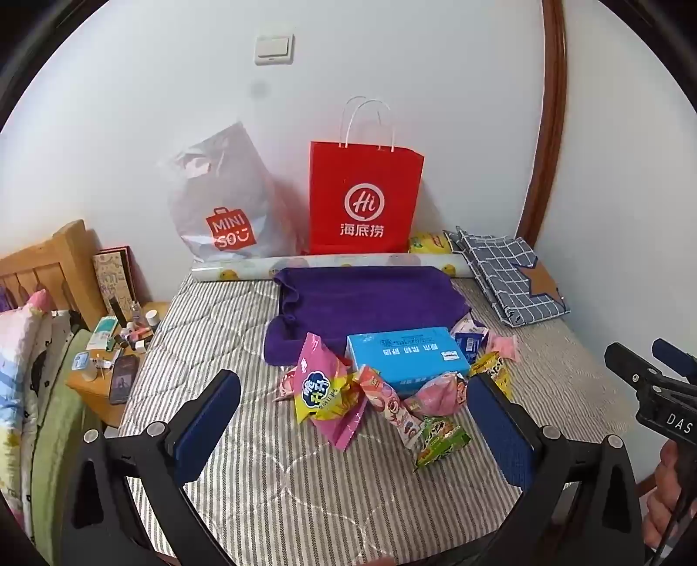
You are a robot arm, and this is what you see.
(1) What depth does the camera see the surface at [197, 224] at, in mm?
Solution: About 473 millimetres.
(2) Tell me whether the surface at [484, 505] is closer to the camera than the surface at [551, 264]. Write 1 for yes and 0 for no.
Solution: 1
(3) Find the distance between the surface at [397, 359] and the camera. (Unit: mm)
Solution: It's about 332 millimetres away.
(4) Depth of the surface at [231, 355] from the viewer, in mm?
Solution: 380 millimetres.
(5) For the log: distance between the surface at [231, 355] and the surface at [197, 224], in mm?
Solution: About 293 millimetres apart.
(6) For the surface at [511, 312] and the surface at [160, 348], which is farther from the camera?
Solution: The surface at [511, 312] lies farther out.
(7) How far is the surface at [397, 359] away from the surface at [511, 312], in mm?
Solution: Looks like 316 millimetres.
